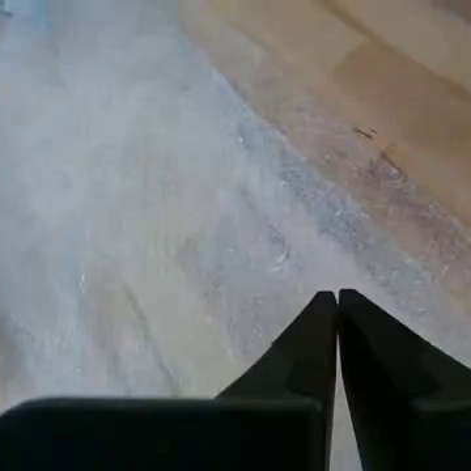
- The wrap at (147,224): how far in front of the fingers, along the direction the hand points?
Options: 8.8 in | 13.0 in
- 8.8 in
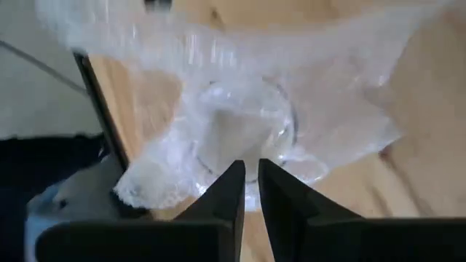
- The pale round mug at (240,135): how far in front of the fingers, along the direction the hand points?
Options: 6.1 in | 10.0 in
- 6.1 in
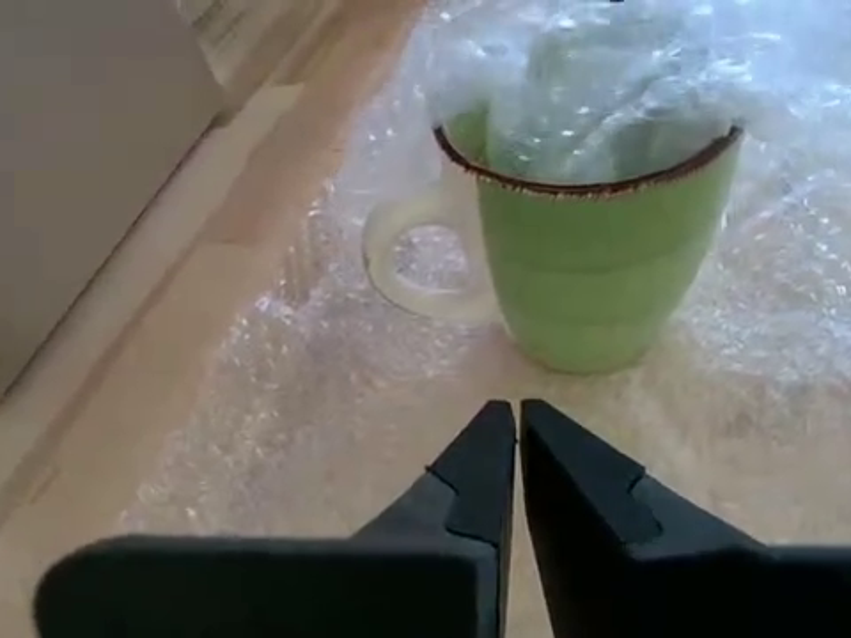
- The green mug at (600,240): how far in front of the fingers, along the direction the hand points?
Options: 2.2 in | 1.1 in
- 2.2 in
